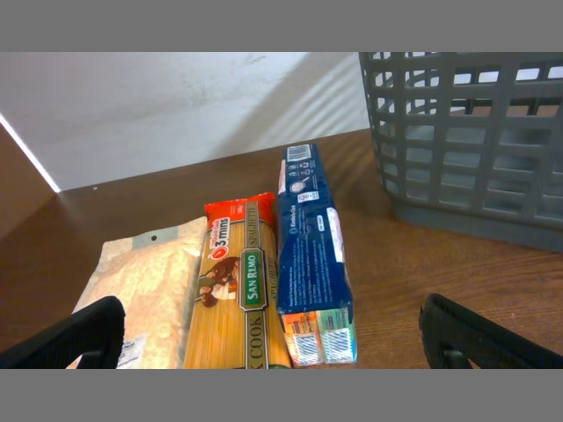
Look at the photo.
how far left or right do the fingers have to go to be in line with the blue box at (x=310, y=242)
0.024 m to the right
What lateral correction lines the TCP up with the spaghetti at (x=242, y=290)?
0.037 m to the left
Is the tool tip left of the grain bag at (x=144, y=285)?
nope
